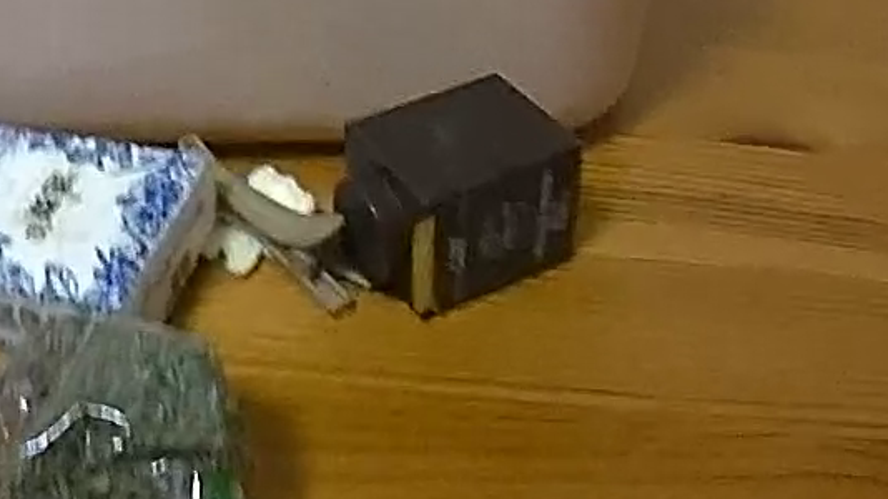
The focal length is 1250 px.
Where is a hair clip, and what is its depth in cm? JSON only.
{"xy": [281, 235], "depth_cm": 26.2}
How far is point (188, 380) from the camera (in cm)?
20.5
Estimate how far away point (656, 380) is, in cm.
24.8
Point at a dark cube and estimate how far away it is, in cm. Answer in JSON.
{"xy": [464, 190], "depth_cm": 24.2}
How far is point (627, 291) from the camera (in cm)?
26.6
